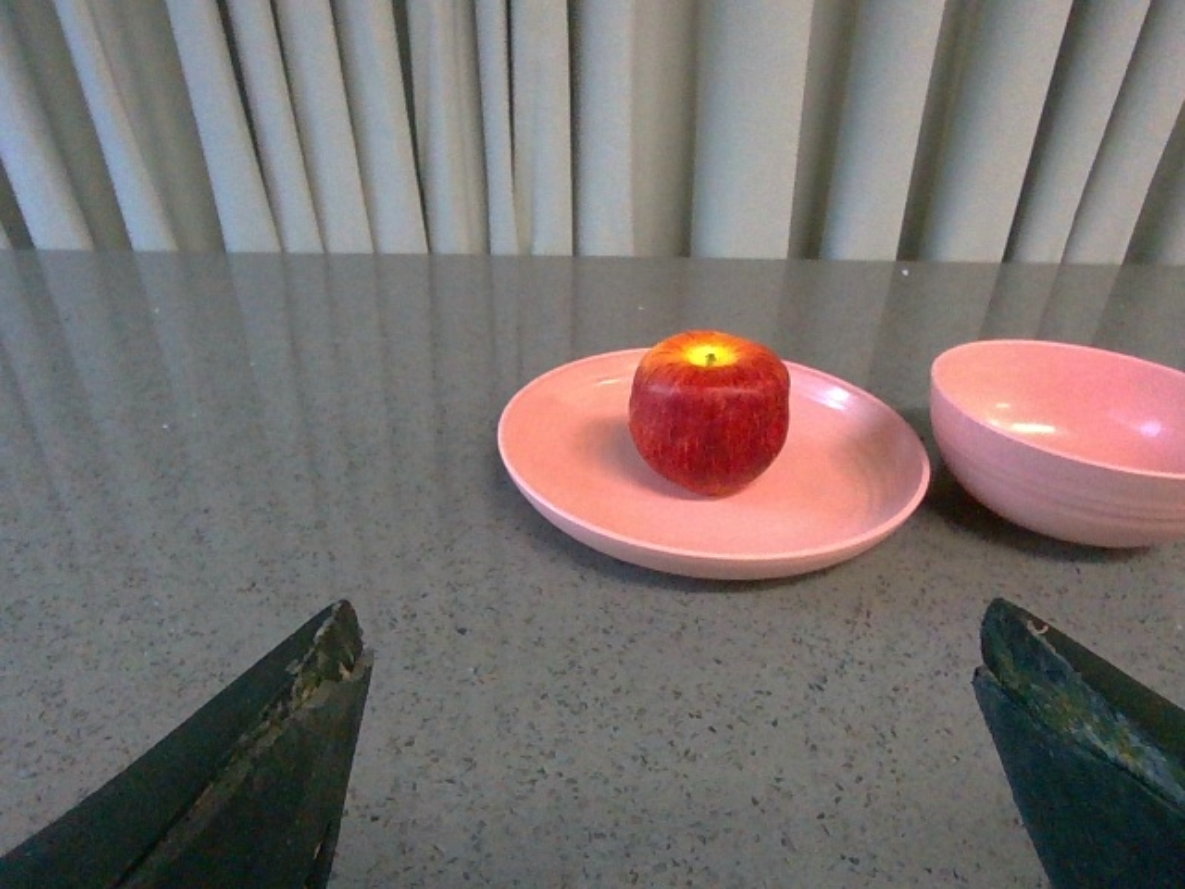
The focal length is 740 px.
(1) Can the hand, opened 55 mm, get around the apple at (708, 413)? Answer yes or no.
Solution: no
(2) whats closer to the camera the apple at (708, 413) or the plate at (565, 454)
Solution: It's the apple.
